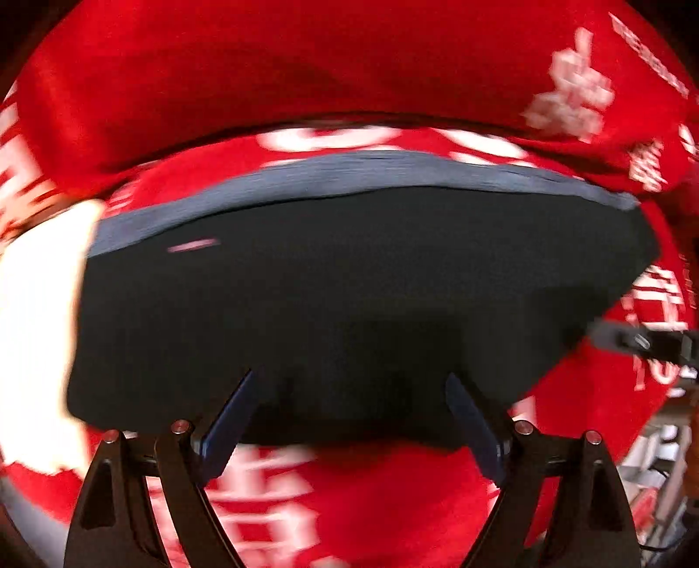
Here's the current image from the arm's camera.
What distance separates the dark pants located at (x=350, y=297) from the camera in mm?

165 millimetres

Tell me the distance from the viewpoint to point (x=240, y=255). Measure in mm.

171 millimetres

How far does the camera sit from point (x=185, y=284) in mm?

164 millimetres

